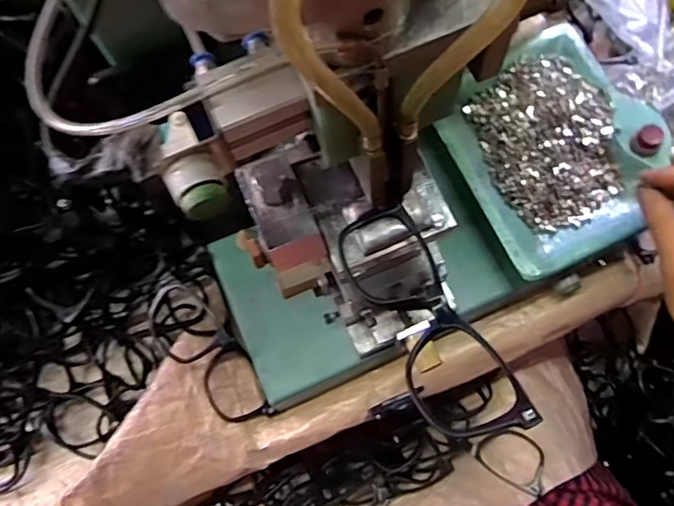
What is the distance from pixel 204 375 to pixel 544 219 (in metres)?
0.30

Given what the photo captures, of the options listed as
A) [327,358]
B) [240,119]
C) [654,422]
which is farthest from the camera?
[654,422]

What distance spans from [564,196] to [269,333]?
25.7 centimetres

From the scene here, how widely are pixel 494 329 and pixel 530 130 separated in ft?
0.54

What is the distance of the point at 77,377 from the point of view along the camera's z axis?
47.5 centimetres

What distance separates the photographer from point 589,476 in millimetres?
524

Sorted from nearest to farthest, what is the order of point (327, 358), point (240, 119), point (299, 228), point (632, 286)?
point (240, 119) < point (299, 228) < point (327, 358) < point (632, 286)

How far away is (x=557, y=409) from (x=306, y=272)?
36.2cm

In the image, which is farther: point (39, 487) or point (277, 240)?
point (39, 487)

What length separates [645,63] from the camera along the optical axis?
49.7cm

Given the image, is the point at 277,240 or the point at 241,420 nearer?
the point at 277,240

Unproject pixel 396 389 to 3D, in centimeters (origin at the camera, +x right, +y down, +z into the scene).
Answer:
(4.9, 11.1, 45.1)

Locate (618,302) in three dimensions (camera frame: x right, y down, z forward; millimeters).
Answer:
(249, 44, 483)

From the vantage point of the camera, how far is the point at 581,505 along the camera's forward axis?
19.78 inches

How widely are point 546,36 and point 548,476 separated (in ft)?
1.29

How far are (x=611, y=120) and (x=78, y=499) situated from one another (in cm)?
50.8

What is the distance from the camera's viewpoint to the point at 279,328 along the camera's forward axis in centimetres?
44.6

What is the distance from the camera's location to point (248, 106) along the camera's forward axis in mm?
236

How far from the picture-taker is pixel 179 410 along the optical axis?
0.43 meters

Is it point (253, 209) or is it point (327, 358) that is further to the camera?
point (327, 358)

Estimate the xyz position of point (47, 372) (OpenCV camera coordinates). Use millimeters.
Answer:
(-248, 103, 486)

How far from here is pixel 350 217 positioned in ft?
1.02

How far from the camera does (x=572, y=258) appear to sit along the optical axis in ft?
1.38
